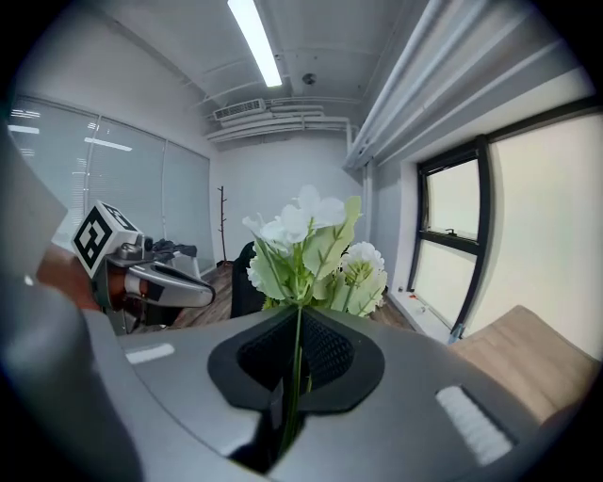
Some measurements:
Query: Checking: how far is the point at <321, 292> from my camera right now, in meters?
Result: It's roughly 0.11 m from the lens.
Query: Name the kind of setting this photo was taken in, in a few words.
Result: An indoor room, like an office
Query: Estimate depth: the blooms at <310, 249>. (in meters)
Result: Approximately 0.11 m.
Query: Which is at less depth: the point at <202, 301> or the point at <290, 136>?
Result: The point at <202, 301>, by the look of it.
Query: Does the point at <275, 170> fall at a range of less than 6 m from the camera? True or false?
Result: true
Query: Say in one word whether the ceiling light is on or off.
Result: On
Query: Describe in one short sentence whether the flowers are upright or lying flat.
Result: The flowers are standing upright.
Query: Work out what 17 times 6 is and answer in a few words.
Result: One hundred and two
